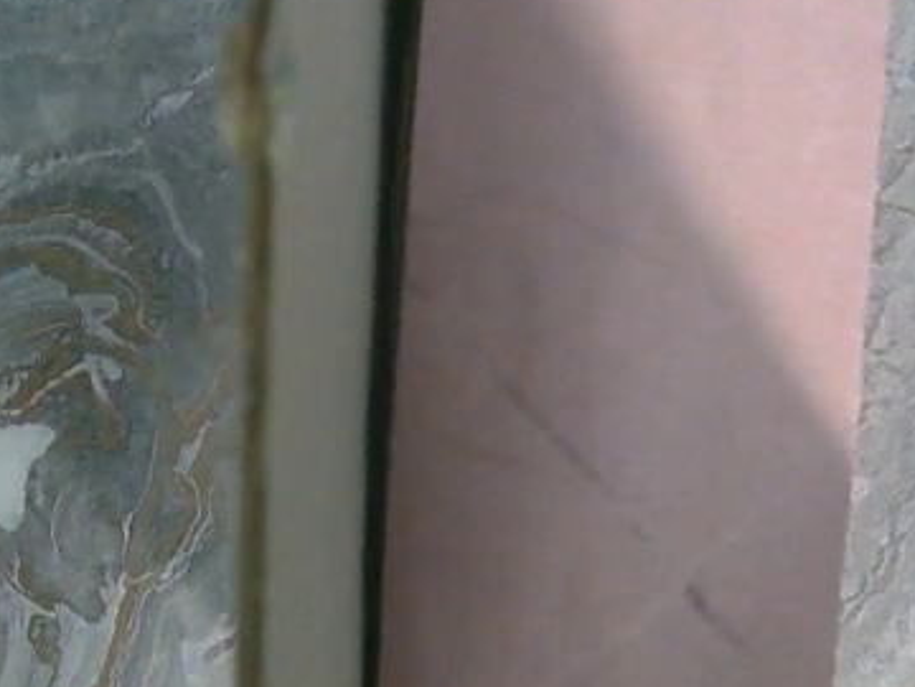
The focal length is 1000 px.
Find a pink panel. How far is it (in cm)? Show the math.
Position in the image: (621, 497)
Edge pixels: (391, 451), (847, 487)
Size in the image = sqrt((847 - 391)^2 + (487 - 451)^2) = 457 px
Actual size: about 2.9 cm
Distance = focal length * actual size / size in the image = 1000 * 2.9 / 457 = 6.3 cm
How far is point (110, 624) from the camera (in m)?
0.193
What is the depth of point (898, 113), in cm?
18.8
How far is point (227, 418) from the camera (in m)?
0.191
